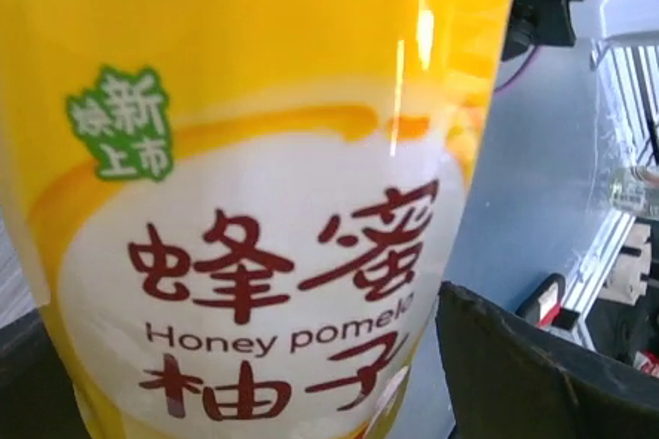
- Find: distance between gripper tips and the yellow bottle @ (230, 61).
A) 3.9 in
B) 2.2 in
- A
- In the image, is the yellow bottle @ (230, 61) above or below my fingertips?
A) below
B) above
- B
